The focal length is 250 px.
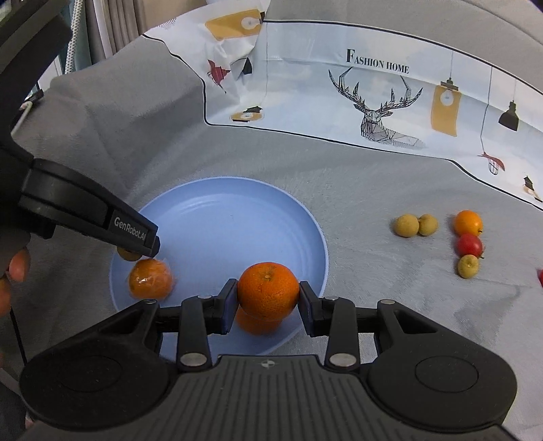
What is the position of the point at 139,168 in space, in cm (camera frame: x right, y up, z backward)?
(-17.7, 8.0, -30.8)

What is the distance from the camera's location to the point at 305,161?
0.341m

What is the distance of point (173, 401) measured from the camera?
0.133 feet

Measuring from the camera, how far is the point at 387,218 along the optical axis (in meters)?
0.275

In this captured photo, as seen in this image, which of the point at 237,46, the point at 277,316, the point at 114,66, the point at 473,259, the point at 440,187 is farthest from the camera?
the point at 237,46

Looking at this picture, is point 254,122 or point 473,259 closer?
point 473,259

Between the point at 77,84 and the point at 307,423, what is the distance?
360mm

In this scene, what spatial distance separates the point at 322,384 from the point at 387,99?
0.531 metres

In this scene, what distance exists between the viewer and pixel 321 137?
0.387 meters

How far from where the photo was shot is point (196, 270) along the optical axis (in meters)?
0.227

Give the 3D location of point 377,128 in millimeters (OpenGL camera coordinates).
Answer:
(195, 178, -408)

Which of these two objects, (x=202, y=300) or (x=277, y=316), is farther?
(x=277, y=316)

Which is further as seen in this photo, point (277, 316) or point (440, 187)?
point (440, 187)

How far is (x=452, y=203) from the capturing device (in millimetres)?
287

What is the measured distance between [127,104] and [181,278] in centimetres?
22.2

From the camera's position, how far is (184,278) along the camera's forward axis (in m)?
0.221

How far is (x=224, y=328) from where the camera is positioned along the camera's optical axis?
3.72 inches

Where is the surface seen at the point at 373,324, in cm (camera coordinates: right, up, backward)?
(3.9, -3.7, -8.6)

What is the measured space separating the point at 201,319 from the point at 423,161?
0.396m

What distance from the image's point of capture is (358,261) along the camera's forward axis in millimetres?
239

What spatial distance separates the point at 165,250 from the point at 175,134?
208 millimetres

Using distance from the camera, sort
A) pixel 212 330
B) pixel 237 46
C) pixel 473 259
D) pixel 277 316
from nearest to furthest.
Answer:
pixel 212 330 < pixel 277 316 < pixel 473 259 < pixel 237 46

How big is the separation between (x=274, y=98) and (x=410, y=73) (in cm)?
29.1
